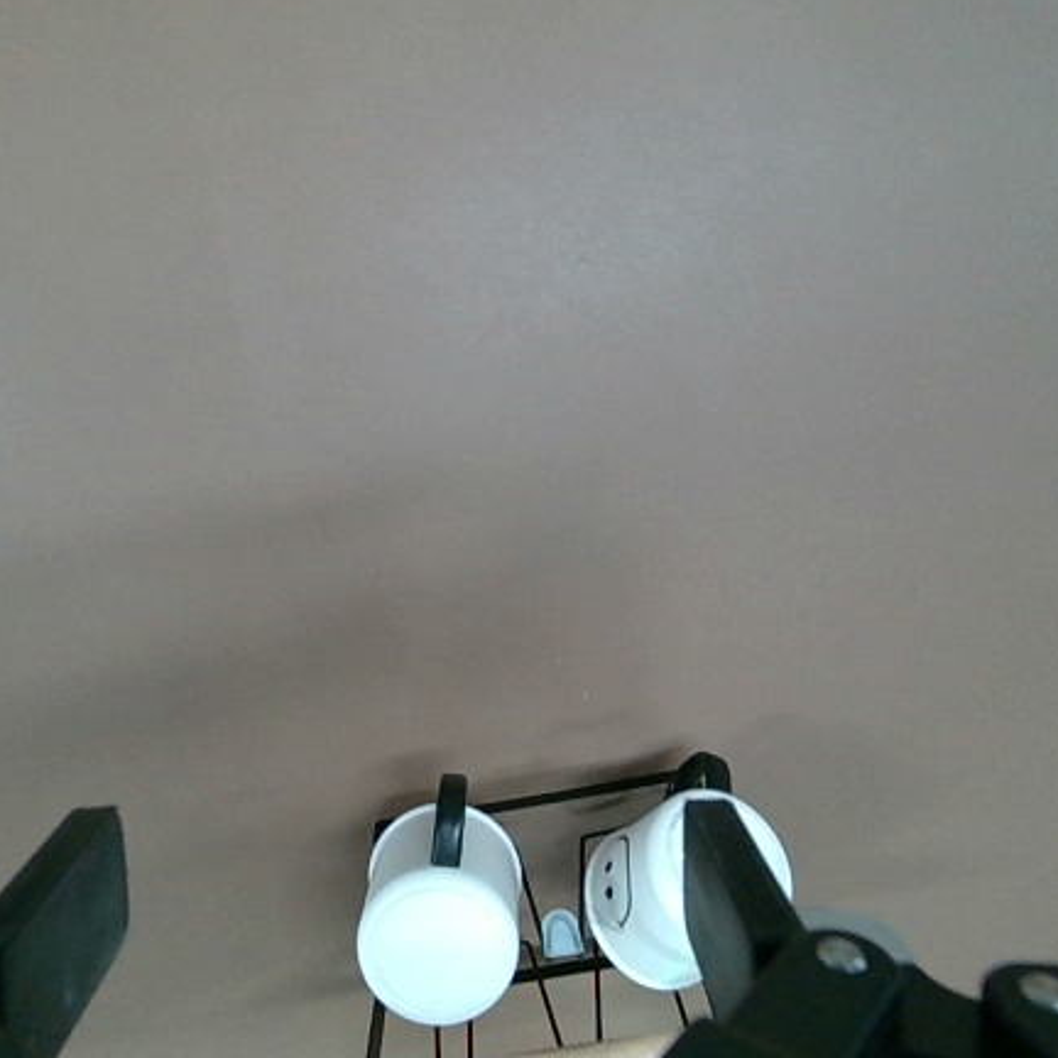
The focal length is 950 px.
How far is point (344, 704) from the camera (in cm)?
63.2
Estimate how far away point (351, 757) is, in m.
0.64
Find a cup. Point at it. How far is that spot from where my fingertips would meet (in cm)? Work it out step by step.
Where the fingertips would meet: at (406, 819), depth ≈ 16.4 cm
Cup: at (439, 922), depth ≈ 50.4 cm
Forward = object depth - fingertip depth = 50.4 - 16.4 = 34.0 cm
Right of the fingertips ≈ -0.5 cm
Down from the fingertips ≈ 18.0 cm
Straight-line distance = √(forward² + right² + down²) = √(34.0² + (-0.5)² + 18.0²) = 38.5 cm
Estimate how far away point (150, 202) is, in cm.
58.9
